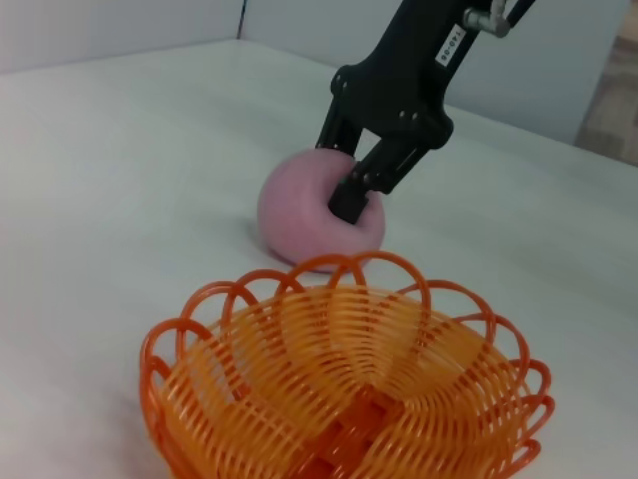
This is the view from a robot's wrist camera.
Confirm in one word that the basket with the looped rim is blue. Orange
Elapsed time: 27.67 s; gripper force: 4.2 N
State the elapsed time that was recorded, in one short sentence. The elapsed time is 27.67 s.
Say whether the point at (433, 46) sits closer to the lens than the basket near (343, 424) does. No.
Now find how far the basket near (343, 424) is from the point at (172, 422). 3.0 inches.
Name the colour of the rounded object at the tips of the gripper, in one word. Pink
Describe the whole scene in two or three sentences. A black robotic gripper is touching a rounded pink object on a white surface. In front of it sits an orange woven-style basket with a looped rim, which looks empty.
